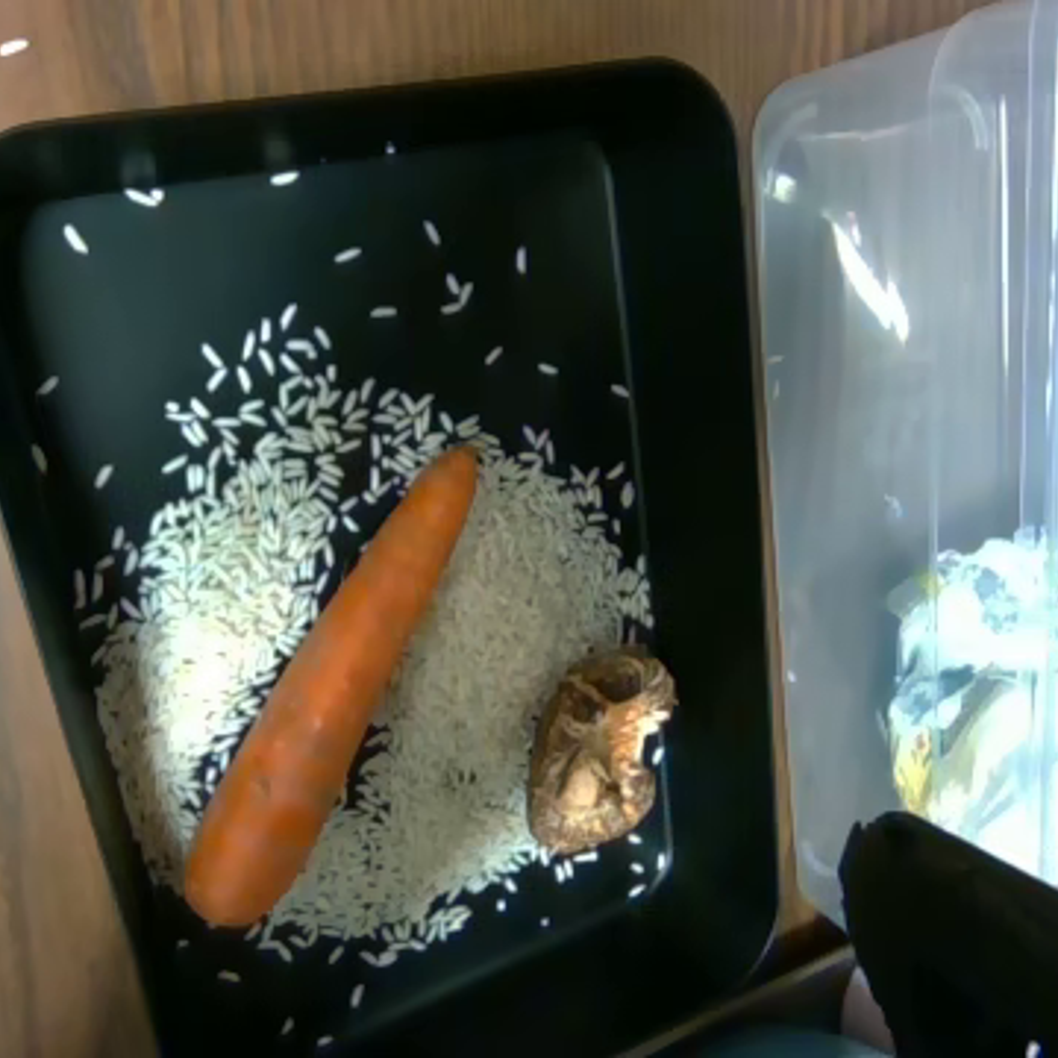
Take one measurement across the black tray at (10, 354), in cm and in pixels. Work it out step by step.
Physical span ≈ 19.1 cm
Edges: (34, 620), (762, 545)
Span in the image = √((762 − 34)² + (620 − 545)²) = 732 px
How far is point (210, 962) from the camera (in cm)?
26.3
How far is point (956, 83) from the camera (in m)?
0.303
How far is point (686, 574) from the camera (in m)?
0.286
